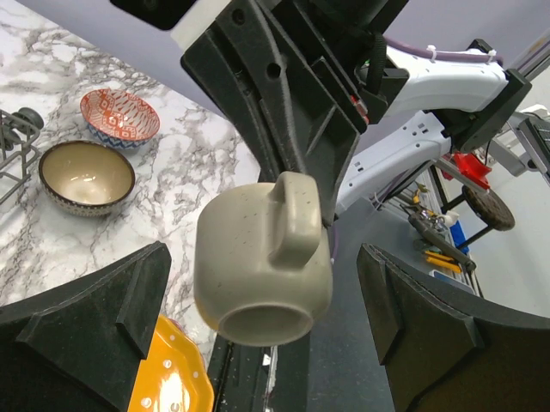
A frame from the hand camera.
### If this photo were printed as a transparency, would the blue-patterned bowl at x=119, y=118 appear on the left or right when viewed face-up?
Left

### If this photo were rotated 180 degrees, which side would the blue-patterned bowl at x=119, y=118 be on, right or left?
Right

